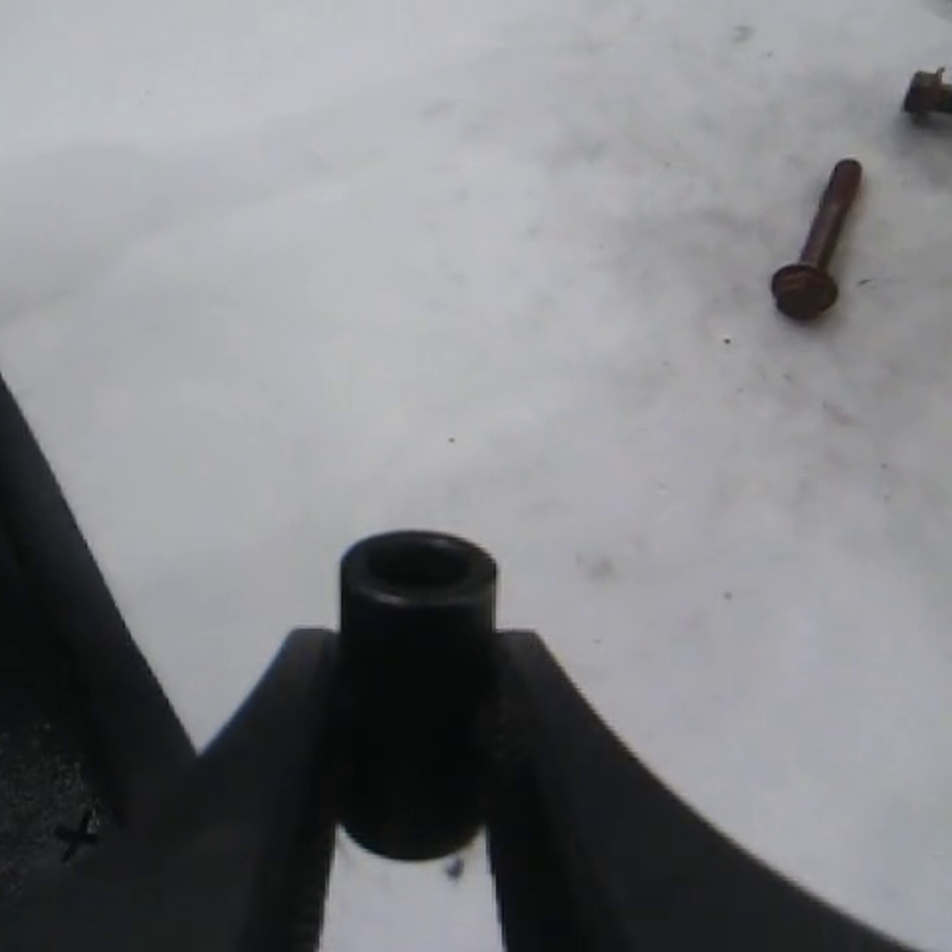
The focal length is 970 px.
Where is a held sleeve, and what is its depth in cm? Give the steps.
Position in the image: (417, 685)
Edges: (417, 532), (417, 859)
Size in pixels = 859 − 532 = 327 px
True size ≈ 3.7 cm
Distance from the camera = focal length × true size / size in pixels = 970 × 3.7 / 327 = 11.0 cm
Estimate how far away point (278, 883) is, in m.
0.069
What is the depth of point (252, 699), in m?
0.097
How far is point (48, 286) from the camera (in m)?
0.387
